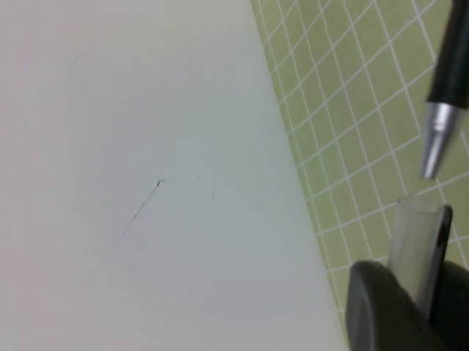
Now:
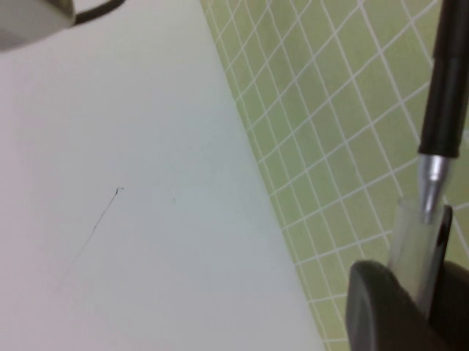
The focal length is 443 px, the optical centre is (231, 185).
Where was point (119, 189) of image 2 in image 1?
[160, 181]
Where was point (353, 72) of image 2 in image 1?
[406, 81]
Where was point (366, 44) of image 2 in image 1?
[422, 55]
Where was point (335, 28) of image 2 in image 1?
[391, 37]
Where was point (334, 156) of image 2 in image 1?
[378, 165]
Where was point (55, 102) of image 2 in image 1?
[105, 93]
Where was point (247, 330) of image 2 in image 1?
[274, 332]
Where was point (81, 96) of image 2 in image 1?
[130, 90]
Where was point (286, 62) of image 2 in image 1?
[335, 68]
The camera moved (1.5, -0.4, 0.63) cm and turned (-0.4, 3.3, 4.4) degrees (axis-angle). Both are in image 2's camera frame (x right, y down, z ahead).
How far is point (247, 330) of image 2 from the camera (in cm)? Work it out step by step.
Same point in image 1: (274, 332)
Lens distortion: small
Corrected for the turn = (274, 332) rotated by (0.4, -3.3, -4.4) degrees = (259, 325)
Disparity in x = 259 - 247 = 12 px
Pixels from centre = 259 - 231 = 28 px
Depth = (focal length × move right - pixels from centre × move ahead) / disparity = (443 × 1.5 - 28 × 0.63) / 12 = (664.5 - 17.64) / 12 = 646.86 / 12 = 53.9 cm
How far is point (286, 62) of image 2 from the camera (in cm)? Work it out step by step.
Same point in image 1: (335, 68)
Lens distortion: small
Corrected for the turn = (335, 68) rotated by (0.4, -3.3, -4.4) degrees = (299, 59)
Disparity in x = 299 - 286 = 13 px
Pixels from centre = 299 - 231 = 68 px
Depth = (focal length × move right - pixels from centre × move ahead) / disparity = (443 × 1.5 - 68 × 0.63) / 13 = (664.5 - 42.84) / 13 = 621.66 / 13 = 47.8 cm
